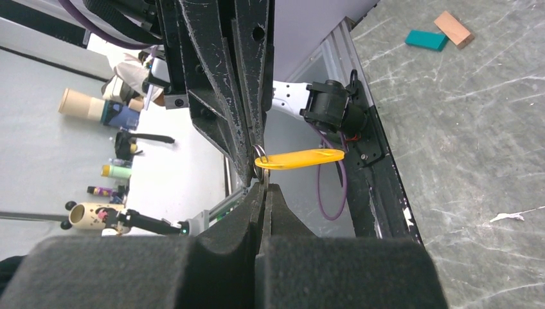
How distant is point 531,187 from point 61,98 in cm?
330.6

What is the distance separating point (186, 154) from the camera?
2.742 meters

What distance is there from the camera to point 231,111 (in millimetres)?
145

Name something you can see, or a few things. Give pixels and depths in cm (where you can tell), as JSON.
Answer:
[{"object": "ring", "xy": [260, 152]}, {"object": "yellow key", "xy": [302, 158], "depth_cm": 13.5}]

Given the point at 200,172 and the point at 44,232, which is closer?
the point at 44,232

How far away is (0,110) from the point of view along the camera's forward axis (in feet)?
7.494

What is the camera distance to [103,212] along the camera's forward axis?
213.6cm

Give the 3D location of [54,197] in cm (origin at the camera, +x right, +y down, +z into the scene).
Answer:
(-179.4, 35.4, 221.6)

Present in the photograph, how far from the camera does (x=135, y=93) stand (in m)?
2.816

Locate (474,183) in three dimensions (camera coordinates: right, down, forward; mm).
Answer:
(284, 44, 398)

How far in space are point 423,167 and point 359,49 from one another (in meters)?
0.326

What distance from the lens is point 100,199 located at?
2372 mm

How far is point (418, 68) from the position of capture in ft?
1.682

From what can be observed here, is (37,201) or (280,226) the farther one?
(37,201)

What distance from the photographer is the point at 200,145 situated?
2.863 metres

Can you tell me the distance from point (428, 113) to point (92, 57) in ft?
10.758

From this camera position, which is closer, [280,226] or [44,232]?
[280,226]

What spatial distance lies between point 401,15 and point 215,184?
2.420 meters
